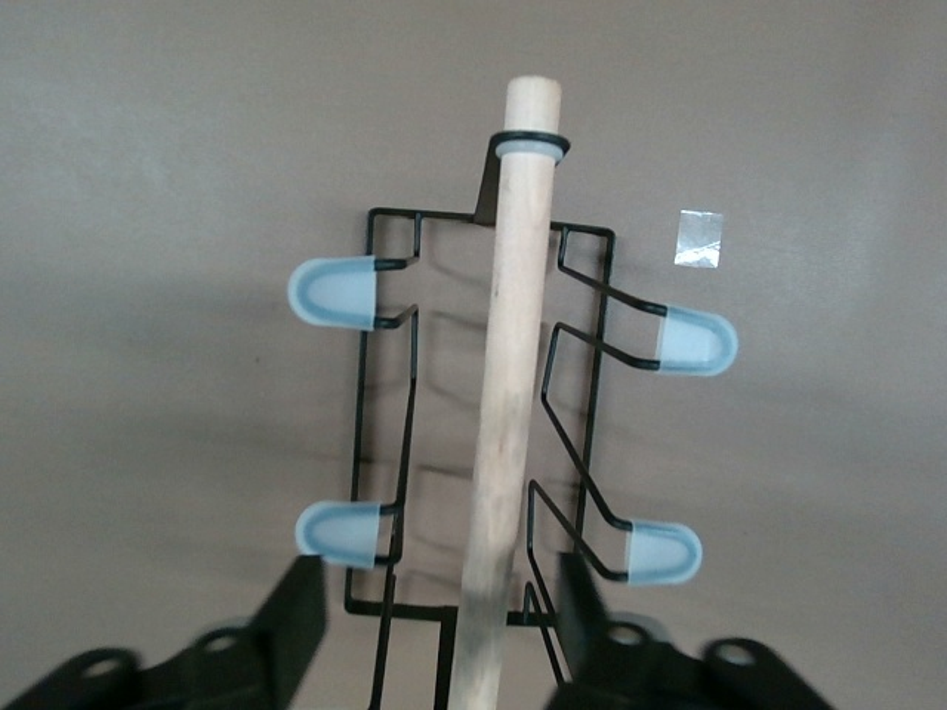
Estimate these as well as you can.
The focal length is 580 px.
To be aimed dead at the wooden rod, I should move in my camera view up.
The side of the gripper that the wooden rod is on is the right.
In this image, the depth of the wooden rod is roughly 14 cm.
